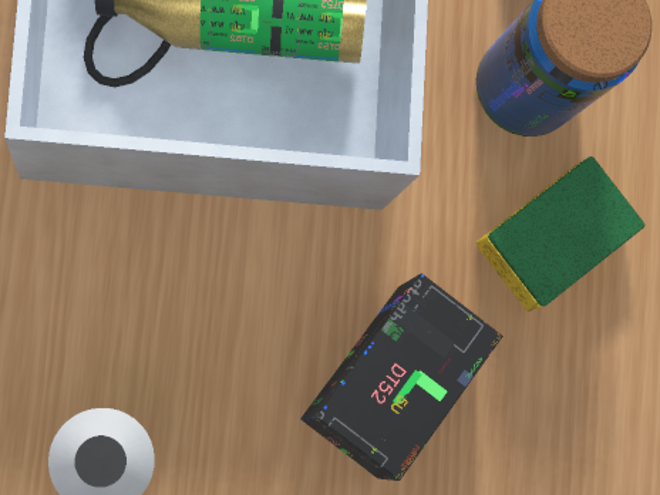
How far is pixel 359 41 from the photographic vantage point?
867 mm

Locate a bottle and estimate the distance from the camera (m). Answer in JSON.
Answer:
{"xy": [245, 4], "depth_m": 0.858}

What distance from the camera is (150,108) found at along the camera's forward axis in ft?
2.996

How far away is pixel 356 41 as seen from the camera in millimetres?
867

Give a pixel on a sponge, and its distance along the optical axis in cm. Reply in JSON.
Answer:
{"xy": [561, 235], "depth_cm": 91.1}

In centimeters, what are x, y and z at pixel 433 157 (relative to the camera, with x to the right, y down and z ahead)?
(7.6, -6.7, 94.5)

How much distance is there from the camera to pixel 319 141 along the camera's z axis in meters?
0.929

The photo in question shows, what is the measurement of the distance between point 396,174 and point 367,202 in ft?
0.312

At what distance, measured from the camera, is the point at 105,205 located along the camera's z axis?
900 mm

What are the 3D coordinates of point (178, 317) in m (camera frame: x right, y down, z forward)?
(-0.107, 0.050, 0.896)

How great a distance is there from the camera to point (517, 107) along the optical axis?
2.962 feet

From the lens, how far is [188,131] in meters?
0.915

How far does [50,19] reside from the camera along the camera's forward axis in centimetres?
91.2
